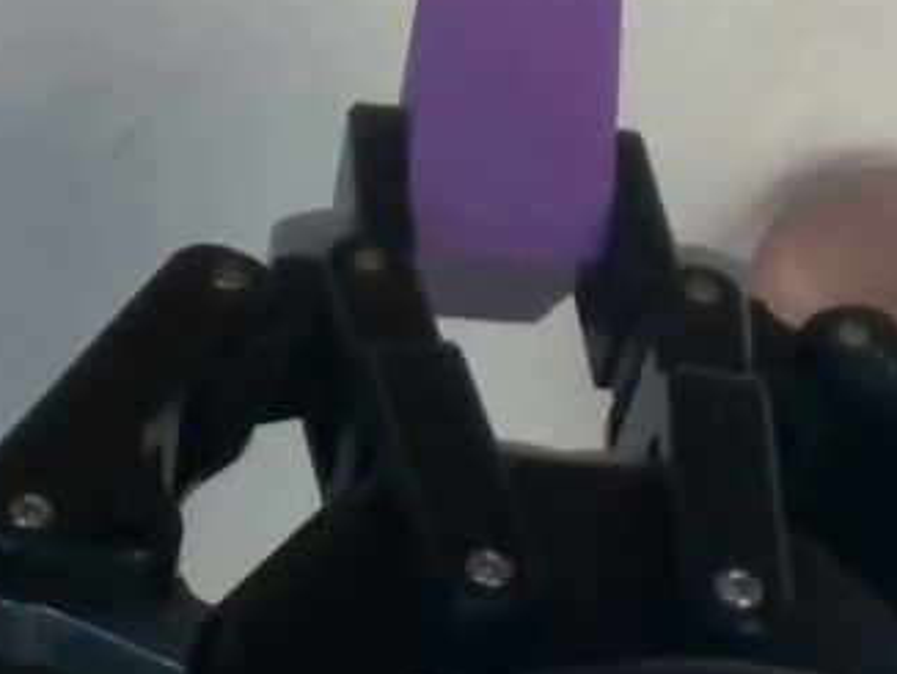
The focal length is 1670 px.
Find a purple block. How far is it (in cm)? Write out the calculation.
Pixel: (510, 72)
Edges: (411, 137), (615, 144)
Span in pixels = √((615 - 411)² + (144 - 137)²) = 204 px
Physical span ≈ 2.5 cm
Depth = focal length · physical span / span in pixels = 1670 · 2.5 / 204 = 20.5 cm
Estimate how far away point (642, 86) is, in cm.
38.7
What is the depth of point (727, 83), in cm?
38.8
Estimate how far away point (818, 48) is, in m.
0.384
